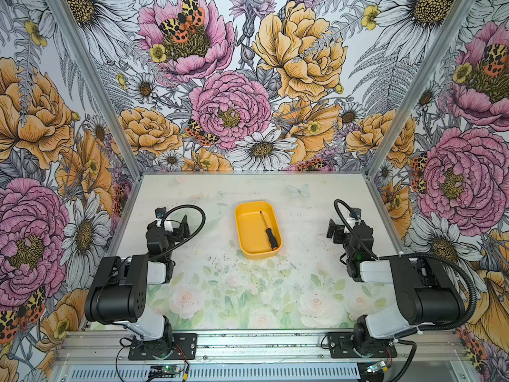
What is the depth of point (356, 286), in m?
0.875
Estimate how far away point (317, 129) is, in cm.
109.1
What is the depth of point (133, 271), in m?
0.496
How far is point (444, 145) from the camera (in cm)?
82.3
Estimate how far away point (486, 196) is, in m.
0.684
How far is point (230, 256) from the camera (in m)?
0.955
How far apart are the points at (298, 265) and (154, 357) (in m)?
0.557
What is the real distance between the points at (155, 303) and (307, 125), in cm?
92.3
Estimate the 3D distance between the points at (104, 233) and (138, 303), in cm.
63.8
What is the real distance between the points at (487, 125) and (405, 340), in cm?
62.7
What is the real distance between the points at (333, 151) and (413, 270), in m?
0.786
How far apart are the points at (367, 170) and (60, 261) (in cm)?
135.2
